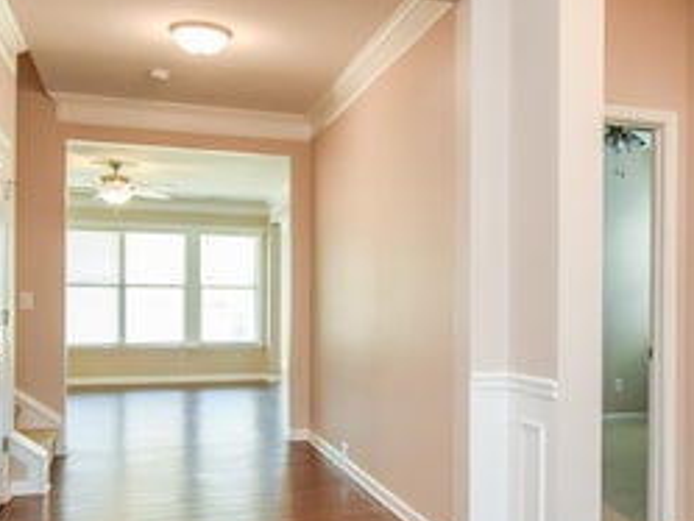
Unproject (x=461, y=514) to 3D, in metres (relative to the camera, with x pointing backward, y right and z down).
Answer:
(-3.00, 0.46, 1.00)

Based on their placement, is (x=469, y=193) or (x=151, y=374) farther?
(x=151, y=374)

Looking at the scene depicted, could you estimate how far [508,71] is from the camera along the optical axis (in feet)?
9.89

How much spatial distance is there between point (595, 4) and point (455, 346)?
1.39 m

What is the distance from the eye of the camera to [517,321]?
9.60 ft

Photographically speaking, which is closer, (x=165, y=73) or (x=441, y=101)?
(x=441, y=101)

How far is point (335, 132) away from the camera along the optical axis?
597 centimetres

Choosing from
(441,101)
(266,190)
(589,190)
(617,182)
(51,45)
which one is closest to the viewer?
(589,190)

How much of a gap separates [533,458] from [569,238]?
0.83 metres

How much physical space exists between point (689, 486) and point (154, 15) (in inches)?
142

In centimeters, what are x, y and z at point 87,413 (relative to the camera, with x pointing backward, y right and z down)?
(-859, -268, 165)

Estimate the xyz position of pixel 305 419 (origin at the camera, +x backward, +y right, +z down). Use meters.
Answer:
(-6.72, -0.32, 1.37)

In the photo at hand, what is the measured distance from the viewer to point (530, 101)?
2.86 metres

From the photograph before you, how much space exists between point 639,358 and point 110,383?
24.7 ft

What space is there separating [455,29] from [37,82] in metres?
3.62

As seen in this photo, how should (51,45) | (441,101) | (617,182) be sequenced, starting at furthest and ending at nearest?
1. (617,182)
2. (51,45)
3. (441,101)

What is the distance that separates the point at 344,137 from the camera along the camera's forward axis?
18.8 ft

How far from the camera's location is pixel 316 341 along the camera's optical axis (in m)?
6.63

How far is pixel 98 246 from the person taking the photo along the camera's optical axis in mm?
11703

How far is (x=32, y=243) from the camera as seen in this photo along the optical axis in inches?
233

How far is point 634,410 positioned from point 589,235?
5.70 m

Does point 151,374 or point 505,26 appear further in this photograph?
point 151,374

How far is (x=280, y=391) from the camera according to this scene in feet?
34.9
